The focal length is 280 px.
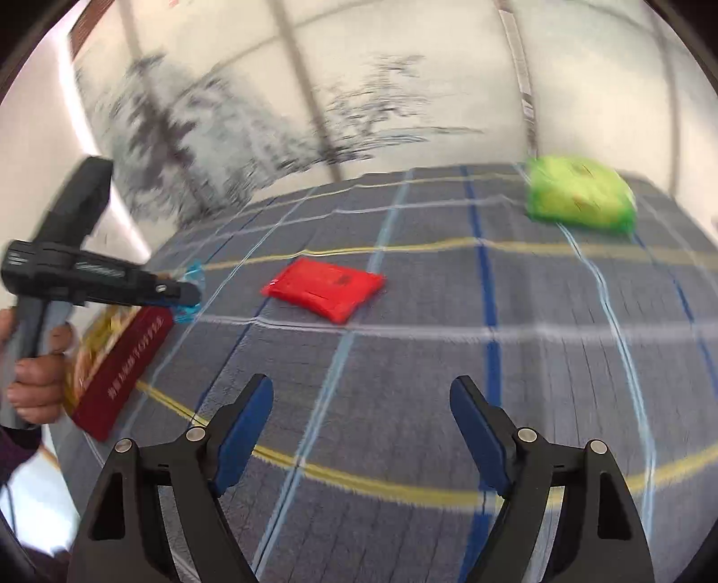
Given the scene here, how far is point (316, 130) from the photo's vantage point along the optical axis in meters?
0.592

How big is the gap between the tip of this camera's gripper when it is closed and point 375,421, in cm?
4.0

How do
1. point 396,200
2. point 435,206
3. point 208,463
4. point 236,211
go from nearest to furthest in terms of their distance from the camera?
point 208,463 < point 435,206 < point 396,200 < point 236,211

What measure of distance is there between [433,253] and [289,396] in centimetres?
18.2

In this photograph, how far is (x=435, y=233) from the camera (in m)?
0.285

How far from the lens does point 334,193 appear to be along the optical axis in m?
0.491

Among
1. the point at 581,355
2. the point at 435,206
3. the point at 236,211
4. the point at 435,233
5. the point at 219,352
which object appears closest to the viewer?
the point at 581,355

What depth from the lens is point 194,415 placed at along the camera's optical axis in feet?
0.606

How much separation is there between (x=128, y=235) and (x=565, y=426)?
1.539m

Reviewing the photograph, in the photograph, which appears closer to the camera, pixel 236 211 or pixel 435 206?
pixel 435 206

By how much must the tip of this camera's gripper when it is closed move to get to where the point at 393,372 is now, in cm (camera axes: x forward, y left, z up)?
(4.4, -2.0, -0.8)

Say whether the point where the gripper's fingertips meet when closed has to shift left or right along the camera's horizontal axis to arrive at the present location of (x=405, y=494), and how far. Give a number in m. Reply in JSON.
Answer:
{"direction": "right", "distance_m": 0.022}

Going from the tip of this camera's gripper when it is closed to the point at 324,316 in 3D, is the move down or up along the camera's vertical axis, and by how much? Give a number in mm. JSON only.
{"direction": "up", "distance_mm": 26}

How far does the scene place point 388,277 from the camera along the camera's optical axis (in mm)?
248

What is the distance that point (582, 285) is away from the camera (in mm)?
172

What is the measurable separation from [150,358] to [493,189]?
507 mm

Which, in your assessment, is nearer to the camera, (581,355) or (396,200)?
(581,355)

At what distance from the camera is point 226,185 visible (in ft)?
2.422

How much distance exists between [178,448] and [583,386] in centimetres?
19.7

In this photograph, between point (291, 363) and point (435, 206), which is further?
point (435, 206)

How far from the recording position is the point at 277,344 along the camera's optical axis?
0.223 m

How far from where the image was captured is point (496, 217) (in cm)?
27.8

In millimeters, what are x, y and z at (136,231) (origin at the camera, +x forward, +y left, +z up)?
(930, 1033, 337)

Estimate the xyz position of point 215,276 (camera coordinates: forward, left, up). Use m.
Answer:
(0.368, 0.214, 0.042)

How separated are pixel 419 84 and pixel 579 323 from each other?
57.4cm

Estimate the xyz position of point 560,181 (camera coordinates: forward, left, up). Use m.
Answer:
(0.216, -0.215, 0.131)

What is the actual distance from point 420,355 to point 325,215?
0.304 meters
